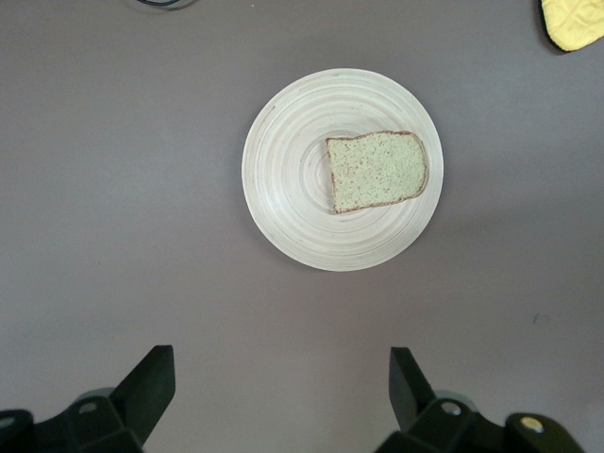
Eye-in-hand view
**Question:** What's the straight distance from point [159, 134] over to the plate at [282, 179]? Report lengths in m. Round it. Answer in JSON.
**Answer:** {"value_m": 0.21}

**Question:** Check whether the distance from the camera to the toast at [378, 172] exceeds 1 metre. Answer in JSON.
**Answer:** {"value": false}

**Question:** I'd like the distance from the camera to the plate at [282, 179]. Report lengths in m. Round it. Answer in JSON.
**Answer:** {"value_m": 0.58}

**Question:** If I'm looking through this camera, how far away is point [89, 197]? Report lengths in m. Round it. Answer in JSON.
**Answer:** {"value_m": 0.61}

**Question:** Estimate how far from the lens point [171, 319] is. Report lengths in m. Round it. Answer in JSON.
**Answer:** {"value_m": 0.64}

**Question:** How far is point [471, 232] from me, looking through this camera? Report lengths in m. Round it. Answer in JSON.
**Answer:** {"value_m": 0.60}

